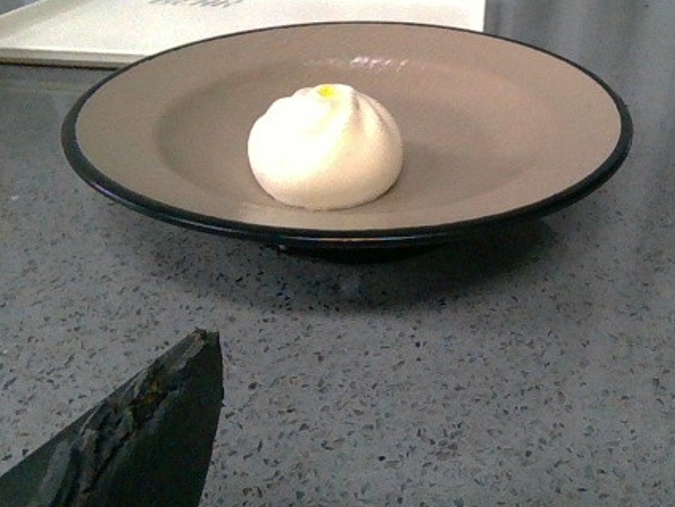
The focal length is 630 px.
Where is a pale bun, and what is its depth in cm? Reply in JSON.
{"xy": [326, 147], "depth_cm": 21.8}
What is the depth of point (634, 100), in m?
0.403
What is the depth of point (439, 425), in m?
0.178
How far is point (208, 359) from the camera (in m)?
0.093
